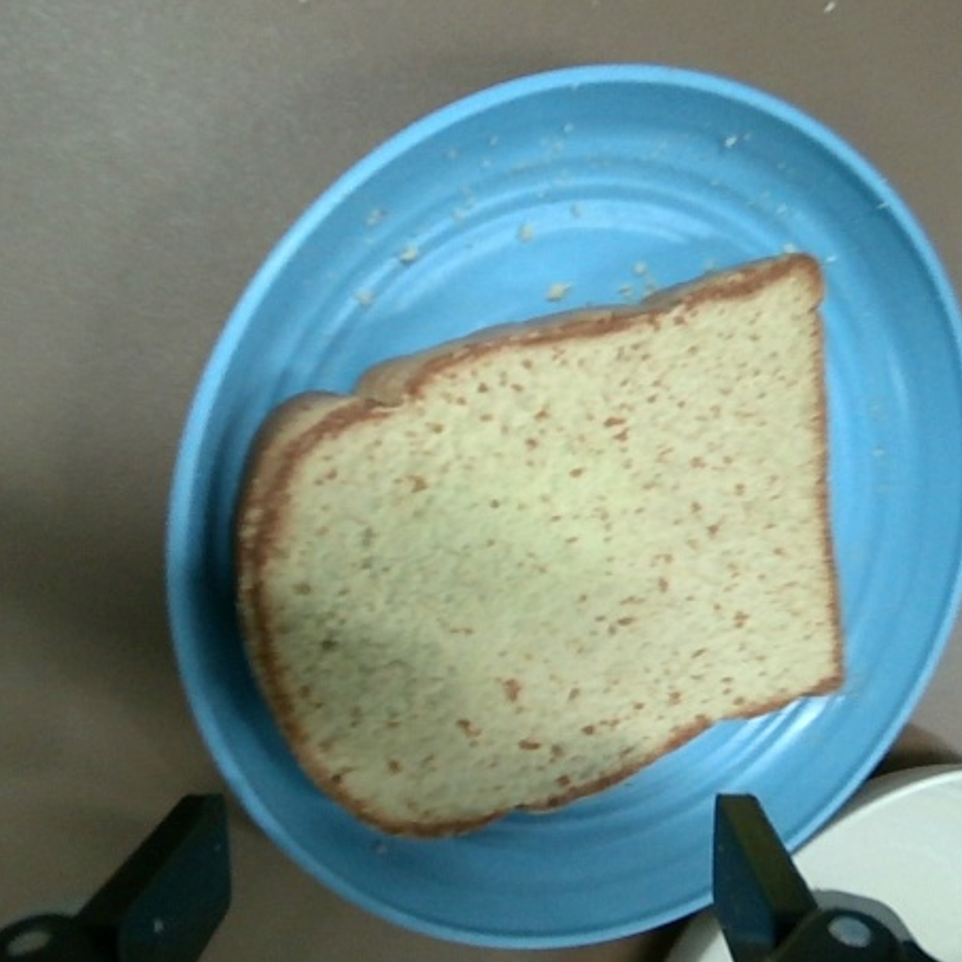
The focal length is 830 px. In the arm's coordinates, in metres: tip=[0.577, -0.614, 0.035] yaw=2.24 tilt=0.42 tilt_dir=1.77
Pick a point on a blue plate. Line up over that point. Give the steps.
Blue plate: pixel (582, 151)
Where the gripper would land: (441, 751)
Offset right in the image ~ 0.041 m
Offset up in the image ~ 0.129 m
Image right, in the arm's axes = (cos(yaw), sin(yaw)) = (cos(2.24), sin(2.24)) = (-0.620, 0.784)
Image up, in the arm's axes = (-sin(yaw), cos(yaw)) = (-0.784, -0.620)
Move = offset right * image right + offset up * image up = 0.041 * (-0.620, 0.784) + 0.129 * (-0.784, -0.620) = (-0.127, -0.048) m
New position = tip + move = (0.577, -0.614) + (-0.127, -0.048) = (0.450, -0.662) m
Length of the move = sqrt((-0.127)**2 + (-0.048)**2) = 0.136 m
Already lined up (within 0.02 m)? 0.136 >= 0.02, so no
